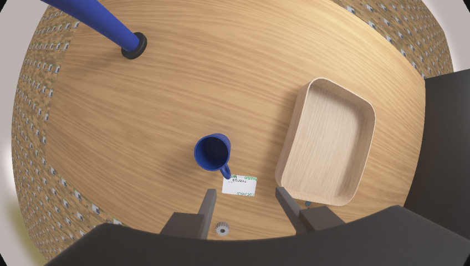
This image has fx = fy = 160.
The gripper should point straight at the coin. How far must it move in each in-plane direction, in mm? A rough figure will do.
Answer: right: 204 mm / down: 163 mm
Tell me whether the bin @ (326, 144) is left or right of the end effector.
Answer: right
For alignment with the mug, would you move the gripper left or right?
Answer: left
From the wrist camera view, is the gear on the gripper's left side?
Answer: yes
